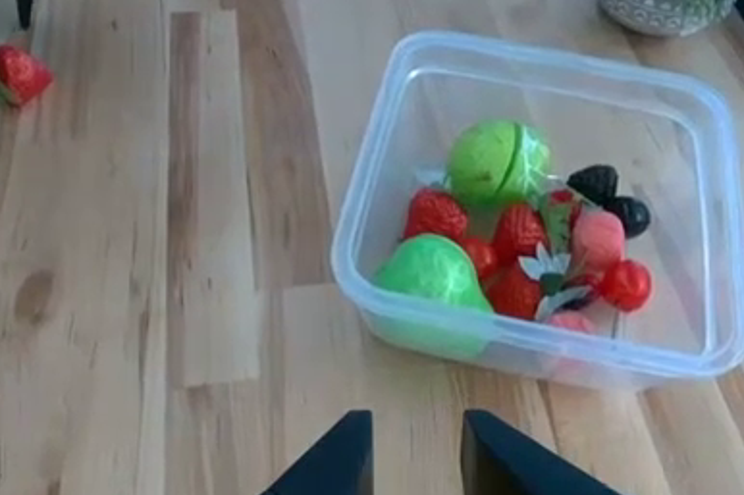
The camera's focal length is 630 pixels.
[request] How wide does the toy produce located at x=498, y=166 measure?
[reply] 5.2 centimeters
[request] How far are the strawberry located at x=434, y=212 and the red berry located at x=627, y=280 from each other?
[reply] 10.0 centimeters
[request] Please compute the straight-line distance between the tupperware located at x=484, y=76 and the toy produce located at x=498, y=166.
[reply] 6.1 centimeters
